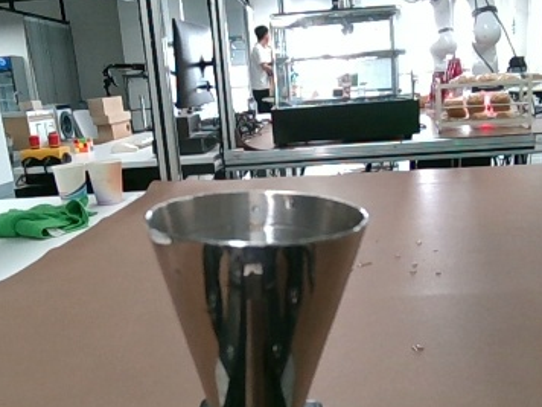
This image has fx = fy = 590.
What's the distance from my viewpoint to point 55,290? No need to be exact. 0.68 metres
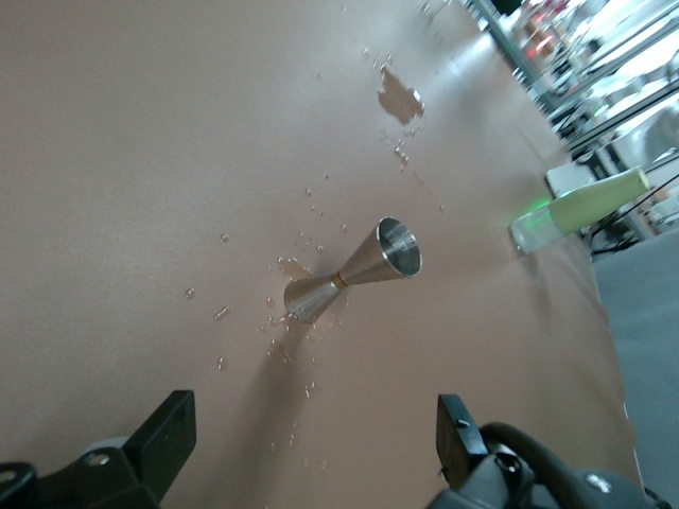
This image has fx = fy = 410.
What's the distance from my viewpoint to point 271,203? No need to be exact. 0.40 metres
